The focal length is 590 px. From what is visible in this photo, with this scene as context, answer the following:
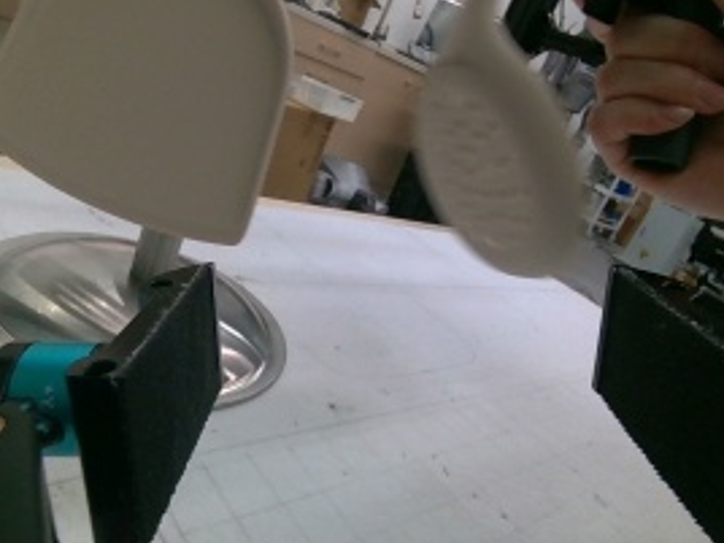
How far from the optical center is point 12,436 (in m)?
0.06

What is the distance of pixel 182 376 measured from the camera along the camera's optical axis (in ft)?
0.28

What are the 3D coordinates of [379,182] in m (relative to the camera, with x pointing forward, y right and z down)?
(3.521, 0.103, -0.531)

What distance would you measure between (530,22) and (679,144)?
4.233 ft

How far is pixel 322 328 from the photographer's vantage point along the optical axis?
13.66 inches

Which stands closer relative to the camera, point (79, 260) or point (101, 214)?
point (79, 260)

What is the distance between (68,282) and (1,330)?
1.81 inches

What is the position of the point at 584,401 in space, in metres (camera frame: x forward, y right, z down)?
(0.411, 0.156, 0.091)

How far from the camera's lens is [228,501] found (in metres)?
0.20

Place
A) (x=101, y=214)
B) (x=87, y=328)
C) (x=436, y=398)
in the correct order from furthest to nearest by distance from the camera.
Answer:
(x=101, y=214), (x=436, y=398), (x=87, y=328)

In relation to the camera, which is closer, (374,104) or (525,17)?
(525,17)

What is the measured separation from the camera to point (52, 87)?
0.643ft

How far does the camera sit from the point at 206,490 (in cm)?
20.0

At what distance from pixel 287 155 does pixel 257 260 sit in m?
1.71

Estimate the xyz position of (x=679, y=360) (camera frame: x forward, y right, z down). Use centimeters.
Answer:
(8.3, 4.5, 1.3)

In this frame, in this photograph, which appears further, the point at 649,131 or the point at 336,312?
the point at 336,312

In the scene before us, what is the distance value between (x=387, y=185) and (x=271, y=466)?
133.86 inches

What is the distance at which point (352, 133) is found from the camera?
3271 mm

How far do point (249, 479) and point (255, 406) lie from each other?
1.74 inches

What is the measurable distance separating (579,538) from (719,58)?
0.21 meters

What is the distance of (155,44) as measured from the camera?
0.21 metres

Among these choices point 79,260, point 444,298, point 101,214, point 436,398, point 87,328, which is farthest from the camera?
point 444,298

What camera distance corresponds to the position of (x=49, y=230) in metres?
0.32
